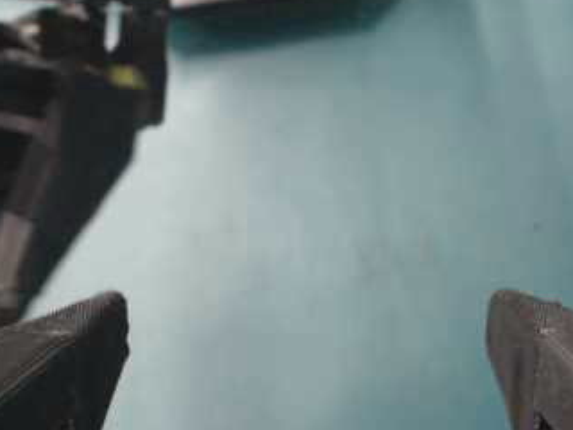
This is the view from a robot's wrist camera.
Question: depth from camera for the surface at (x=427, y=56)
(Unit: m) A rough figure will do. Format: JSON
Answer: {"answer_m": 0.50}

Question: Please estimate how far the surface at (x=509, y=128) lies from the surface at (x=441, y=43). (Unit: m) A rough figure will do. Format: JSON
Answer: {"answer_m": 0.05}

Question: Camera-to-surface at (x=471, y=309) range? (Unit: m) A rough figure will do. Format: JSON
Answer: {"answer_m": 0.44}

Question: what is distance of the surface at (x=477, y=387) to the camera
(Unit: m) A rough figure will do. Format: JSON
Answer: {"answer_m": 0.42}

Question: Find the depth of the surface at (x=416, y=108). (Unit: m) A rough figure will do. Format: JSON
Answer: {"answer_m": 0.49}

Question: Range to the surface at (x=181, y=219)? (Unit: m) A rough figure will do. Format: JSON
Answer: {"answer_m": 0.47}

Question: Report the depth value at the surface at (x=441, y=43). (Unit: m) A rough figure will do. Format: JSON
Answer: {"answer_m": 0.51}

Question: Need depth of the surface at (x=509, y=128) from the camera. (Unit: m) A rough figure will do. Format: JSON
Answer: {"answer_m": 0.48}

